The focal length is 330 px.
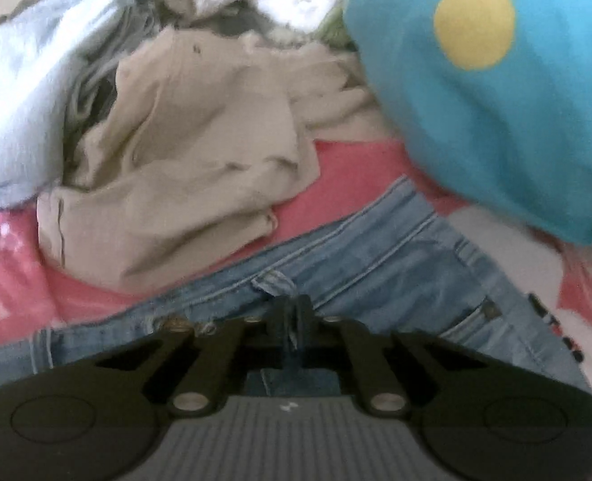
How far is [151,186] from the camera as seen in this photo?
0.185 meters

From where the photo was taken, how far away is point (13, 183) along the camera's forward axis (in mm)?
160

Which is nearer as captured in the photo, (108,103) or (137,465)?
(137,465)

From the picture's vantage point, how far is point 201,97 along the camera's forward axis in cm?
19.9

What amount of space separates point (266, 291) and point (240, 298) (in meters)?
0.013

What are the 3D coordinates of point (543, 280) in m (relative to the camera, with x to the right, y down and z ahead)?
(0.173, 0.030, 0.188)

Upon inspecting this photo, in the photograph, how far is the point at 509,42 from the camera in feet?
0.423

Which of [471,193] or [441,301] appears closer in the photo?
[441,301]

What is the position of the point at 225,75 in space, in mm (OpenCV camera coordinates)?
(-49, -116, 213)

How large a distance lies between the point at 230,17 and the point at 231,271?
35.0 cm

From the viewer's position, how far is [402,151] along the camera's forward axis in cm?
26.0

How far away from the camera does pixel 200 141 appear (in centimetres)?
21.0

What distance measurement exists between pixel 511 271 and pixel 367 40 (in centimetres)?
21.7

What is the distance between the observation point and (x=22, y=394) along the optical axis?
4.6 cm

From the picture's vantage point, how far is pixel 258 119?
0.232m

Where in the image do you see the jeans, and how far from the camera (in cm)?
(373, 264), 17.5 cm

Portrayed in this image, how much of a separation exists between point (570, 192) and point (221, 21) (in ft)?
1.318
